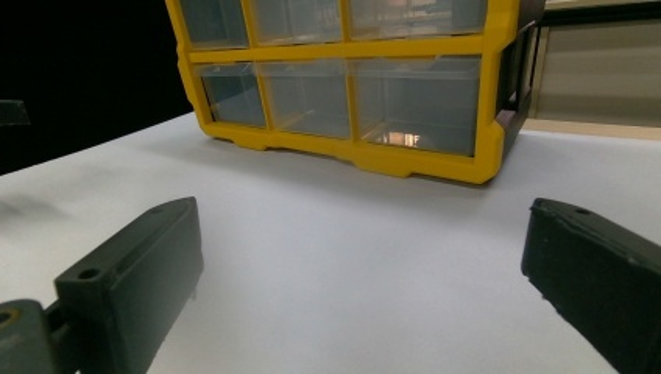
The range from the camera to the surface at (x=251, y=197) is 31.9cm.
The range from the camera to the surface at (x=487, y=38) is 22.5cm.
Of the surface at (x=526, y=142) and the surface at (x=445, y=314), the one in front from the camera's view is the surface at (x=445, y=314).
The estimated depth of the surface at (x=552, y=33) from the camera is 107.8cm.
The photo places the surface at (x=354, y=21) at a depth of 29.3cm.
